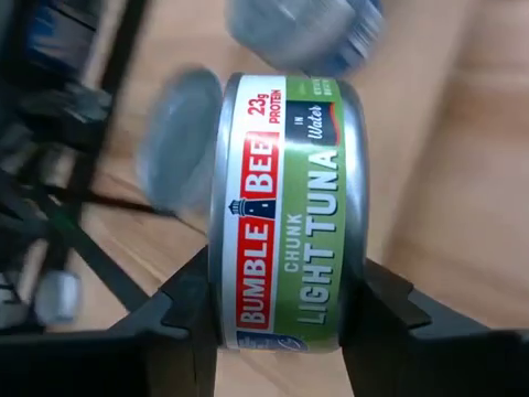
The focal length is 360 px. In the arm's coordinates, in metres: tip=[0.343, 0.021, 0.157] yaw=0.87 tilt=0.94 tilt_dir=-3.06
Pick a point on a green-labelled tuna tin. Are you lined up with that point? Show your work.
Green-labelled tuna tin: pixel (290, 210)
Going straight down, the gripper lands at: (447, 276)
Offset right in the image ≈ 0.023 m (as if seen from straight overhead; perspective puts the point's pixel left of the landing spot)
Offset up in the image ≈ 0.008 m
Image right, in the arm's axes = (cos(yaw), sin(yaw)) = (cos(0.87), sin(0.87)) = (0.645, 0.764)
Image up, in the arm's axes = (-sin(yaw), cos(yaw)) = (-0.764, 0.645)
Move = offset right × image right + offset up × image up = 0.023 × (0.645, 0.764) + 0.008 × (-0.764, 0.645) = (0.009, 0.023) m
New position = tip + move = (0.343, 0.021) + (0.009, 0.023) = (0.352, 0.044) m
Distance to move = √(0.009² + 0.023²) = 0.025 m
Lined up (within 0.02 m)? 0.025 ≥ 0.02, so no
